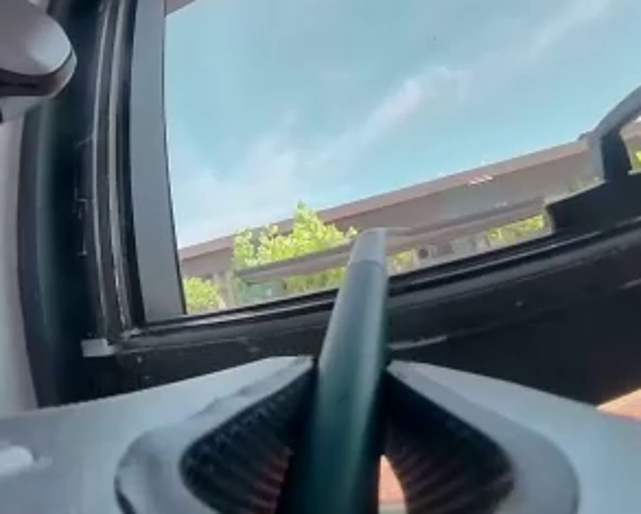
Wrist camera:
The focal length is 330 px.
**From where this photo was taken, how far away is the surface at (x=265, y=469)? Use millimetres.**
Around 82 mm.

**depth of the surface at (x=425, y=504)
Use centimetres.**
That's 8.3 cm.

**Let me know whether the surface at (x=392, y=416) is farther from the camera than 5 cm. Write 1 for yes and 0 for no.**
1

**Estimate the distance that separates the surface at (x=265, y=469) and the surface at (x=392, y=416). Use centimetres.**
approx 4.1 cm

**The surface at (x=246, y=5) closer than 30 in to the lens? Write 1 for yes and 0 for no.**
1

